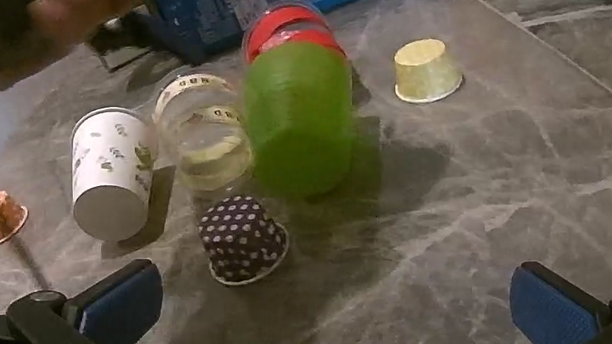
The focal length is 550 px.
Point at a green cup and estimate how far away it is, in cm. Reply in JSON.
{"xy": [300, 123], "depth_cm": 29.9}
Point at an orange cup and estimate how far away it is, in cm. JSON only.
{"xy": [3, 217], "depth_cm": 40.9}
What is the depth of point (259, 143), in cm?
30.5
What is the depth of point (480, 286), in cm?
23.7
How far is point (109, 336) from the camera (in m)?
0.10
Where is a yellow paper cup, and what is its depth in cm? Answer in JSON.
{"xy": [427, 71], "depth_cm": 36.4}
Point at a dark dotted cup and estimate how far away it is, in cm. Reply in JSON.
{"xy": [242, 239], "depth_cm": 27.7}
